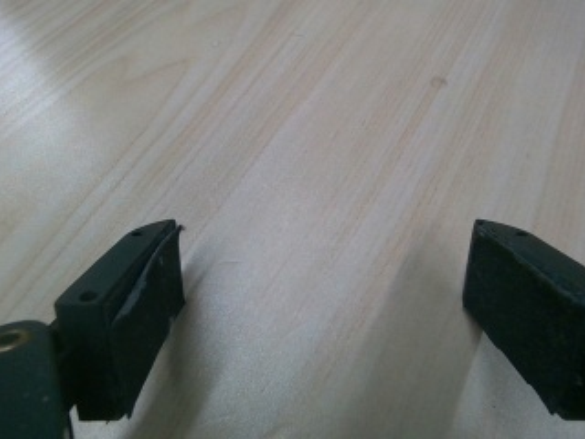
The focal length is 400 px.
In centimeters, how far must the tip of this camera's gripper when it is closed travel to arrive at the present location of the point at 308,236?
0.4

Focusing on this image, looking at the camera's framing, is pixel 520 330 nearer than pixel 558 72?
Yes

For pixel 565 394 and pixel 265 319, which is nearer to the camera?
pixel 565 394

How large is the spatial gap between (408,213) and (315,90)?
5.8cm

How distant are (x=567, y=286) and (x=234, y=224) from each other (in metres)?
0.081

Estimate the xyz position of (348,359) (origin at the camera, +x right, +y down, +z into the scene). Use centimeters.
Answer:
(1.4, 3.5, 9.9)

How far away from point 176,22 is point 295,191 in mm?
96

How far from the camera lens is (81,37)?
157mm

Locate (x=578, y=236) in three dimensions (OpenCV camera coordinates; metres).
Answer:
(0.084, 0.005, 0.118)

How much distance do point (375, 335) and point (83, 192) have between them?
9.6 cm

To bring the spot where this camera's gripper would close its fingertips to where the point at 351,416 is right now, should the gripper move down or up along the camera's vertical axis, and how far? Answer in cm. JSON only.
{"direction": "down", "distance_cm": 3.8}

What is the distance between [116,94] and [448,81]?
0.123 m

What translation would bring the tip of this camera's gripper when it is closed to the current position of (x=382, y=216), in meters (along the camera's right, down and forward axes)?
(0.020, -0.008, 0.006)

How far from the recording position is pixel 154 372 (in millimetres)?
96

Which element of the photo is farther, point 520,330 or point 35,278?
point 35,278

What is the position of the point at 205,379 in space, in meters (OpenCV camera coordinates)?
(-0.021, 0.039, 0.096)

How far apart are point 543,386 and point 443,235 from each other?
53 millimetres

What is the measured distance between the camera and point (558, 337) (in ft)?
0.220

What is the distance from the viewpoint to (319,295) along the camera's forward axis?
0.351 ft

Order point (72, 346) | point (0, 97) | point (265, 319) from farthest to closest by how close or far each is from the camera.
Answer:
point (0, 97) > point (265, 319) > point (72, 346)

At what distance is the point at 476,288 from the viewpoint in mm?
88

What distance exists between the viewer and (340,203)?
0.398 ft

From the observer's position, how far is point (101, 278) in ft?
0.218

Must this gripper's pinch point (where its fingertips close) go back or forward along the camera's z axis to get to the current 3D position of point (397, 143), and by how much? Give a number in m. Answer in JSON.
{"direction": "forward", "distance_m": 0.020}

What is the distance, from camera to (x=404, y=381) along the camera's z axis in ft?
0.317

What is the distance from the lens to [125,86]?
144mm

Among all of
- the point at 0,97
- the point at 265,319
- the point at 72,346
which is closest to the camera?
the point at 72,346
